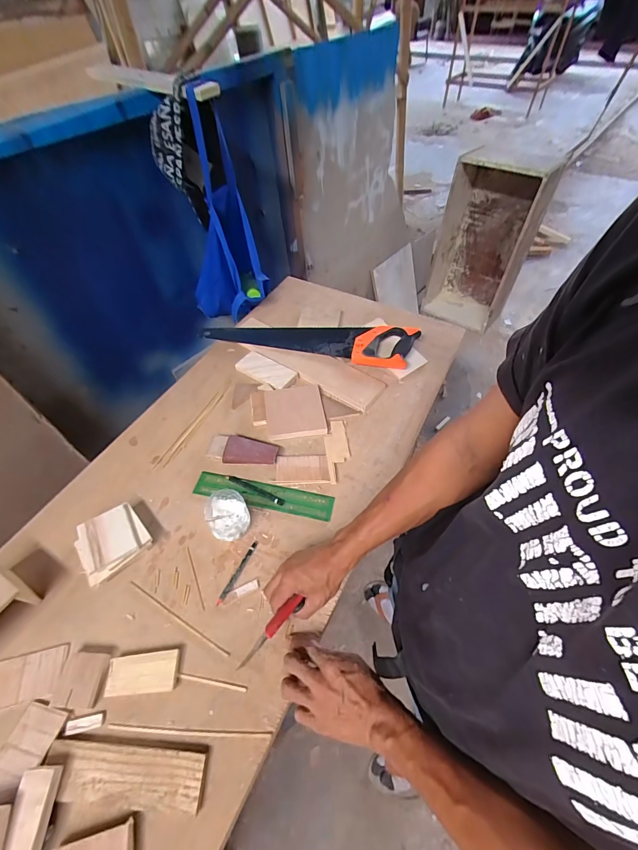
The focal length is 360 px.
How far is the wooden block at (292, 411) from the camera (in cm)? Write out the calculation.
Edge pixels: (265, 411), (324, 411)
Real size ≈ 12.1 cm
Size in pixels = 324 - 265 = 59 px
Distance = focal length · real size / size in pixels = 360 · 12.1 / 59 = 73.8 cm
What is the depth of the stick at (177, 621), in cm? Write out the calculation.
Edge pixels: (131, 584), (229, 657)
Real size ≈ 18.3 cm
Size in pixels = √((229 - 131)² + (657 - 584)²) = 122 px
Distance = focal length · real size / size in pixels = 360 · 18.3 / 122 = 54.0 cm
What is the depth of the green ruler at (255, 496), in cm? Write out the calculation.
Edge pixels: (197, 482), (333, 510)
Real size ≈ 25.0 cm
Size in pixels = √((333 - 197)² + (510 - 482)²) = 139 px
Distance = focal length · real size / size in pixels = 360 · 25.0 / 139 = 64.7 cm
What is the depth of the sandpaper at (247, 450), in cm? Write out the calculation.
Edge pixels: (223, 448), (279, 452)
Real size ≈ 10.6 cm
Size in pixels = √((279 - 223)² + (452 - 448)²) = 56 px
Distance = focal length · real size / size in pixels = 360 · 10.6 / 56 = 68.1 cm
